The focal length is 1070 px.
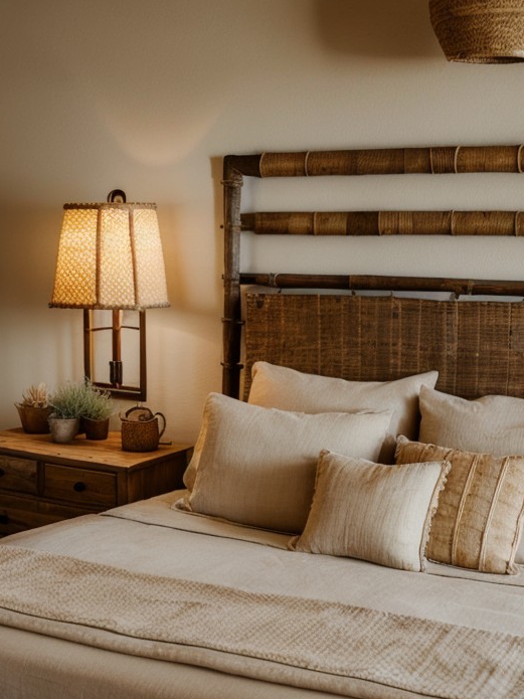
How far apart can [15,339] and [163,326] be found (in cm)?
71

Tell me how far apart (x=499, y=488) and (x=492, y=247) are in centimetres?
100

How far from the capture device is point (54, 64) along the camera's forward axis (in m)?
4.17

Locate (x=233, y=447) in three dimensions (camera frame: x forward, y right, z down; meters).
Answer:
(3.09, -0.08, 0.28)

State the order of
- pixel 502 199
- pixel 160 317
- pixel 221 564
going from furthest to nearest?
pixel 160 317 > pixel 502 199 > pixel 221 564

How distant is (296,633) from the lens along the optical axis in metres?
2.13

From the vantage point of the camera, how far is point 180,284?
3.98m

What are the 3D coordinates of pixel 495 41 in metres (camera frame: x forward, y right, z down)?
(3.01, 0.64, -0.84)

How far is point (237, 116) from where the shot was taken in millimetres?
3835

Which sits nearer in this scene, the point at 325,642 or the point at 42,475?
the point at 325,642

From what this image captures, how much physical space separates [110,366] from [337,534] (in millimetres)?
1594

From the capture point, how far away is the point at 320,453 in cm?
294

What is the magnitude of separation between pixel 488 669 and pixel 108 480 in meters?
1.81

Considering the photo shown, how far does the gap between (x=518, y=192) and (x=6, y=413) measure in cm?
223

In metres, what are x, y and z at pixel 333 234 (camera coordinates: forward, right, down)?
(3.64, 0.24, -0.38)

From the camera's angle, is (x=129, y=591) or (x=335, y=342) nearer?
(x=129, y=591)

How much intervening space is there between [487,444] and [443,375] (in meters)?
0.51

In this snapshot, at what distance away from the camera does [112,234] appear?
3.66 metres

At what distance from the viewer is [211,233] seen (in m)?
3.91

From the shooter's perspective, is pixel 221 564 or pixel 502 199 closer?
pixel 221 564

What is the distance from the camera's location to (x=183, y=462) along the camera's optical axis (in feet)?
12.5

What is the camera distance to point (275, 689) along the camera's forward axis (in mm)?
1923

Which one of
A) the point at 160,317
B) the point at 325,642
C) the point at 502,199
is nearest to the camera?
the point at 325,642
